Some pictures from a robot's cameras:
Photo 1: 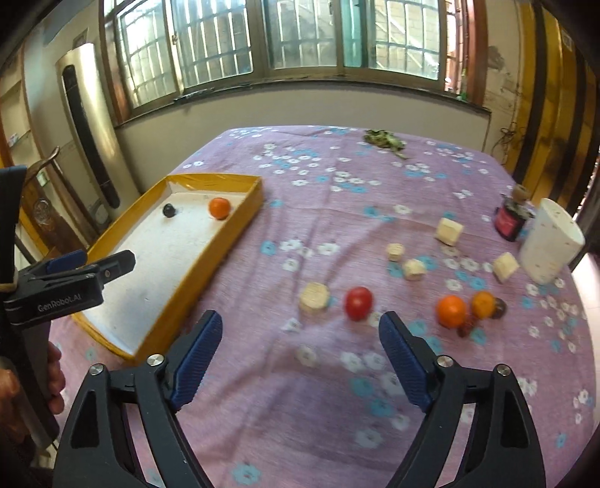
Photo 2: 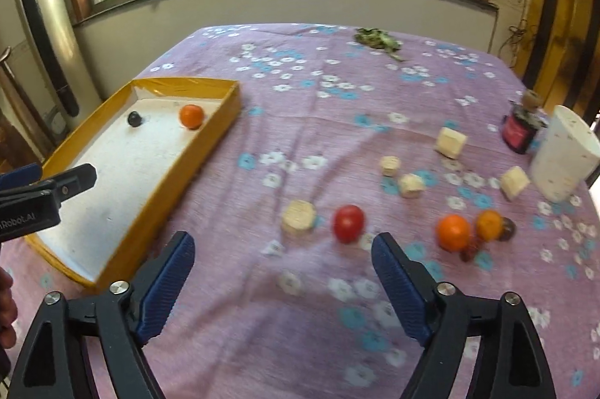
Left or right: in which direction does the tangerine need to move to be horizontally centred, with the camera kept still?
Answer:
Left
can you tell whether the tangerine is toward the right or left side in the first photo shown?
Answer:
Right
